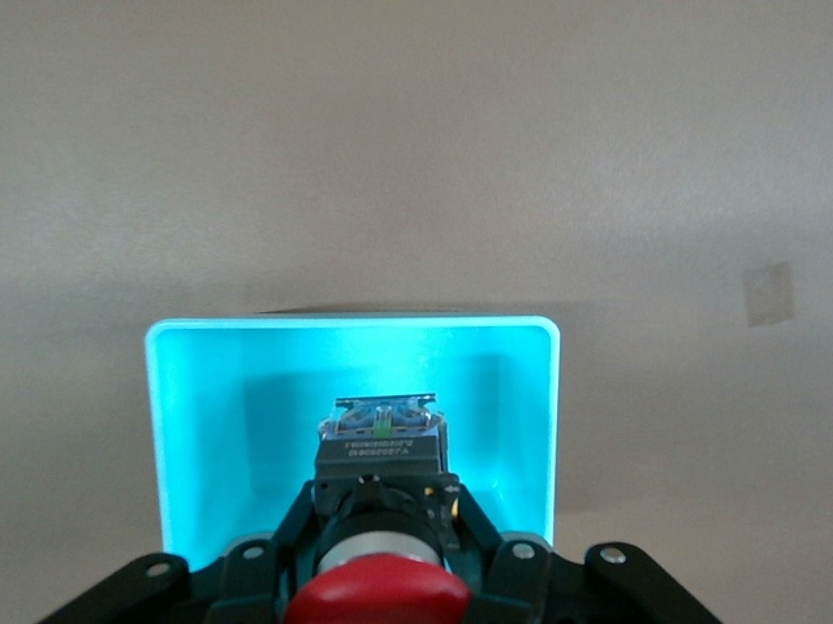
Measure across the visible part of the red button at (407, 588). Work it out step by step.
True size ≈ 3.0 cm
Edge pixels: (303, 588), (467, 588)
Apparent size = 467 − 303 = 164 px
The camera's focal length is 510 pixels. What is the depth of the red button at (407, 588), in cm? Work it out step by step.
Depth = focal length × true size ÷ apparent size = 510 × 3.0 ÷ 164 = 9.3 cm
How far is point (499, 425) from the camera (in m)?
0.253
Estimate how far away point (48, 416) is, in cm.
24.6
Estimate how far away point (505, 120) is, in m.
0.235
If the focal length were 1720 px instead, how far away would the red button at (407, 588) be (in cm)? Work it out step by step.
Depth = focal length × true size ÷ apparent size = 1720 × 3.0 ÷ 164 = 31.5 cm
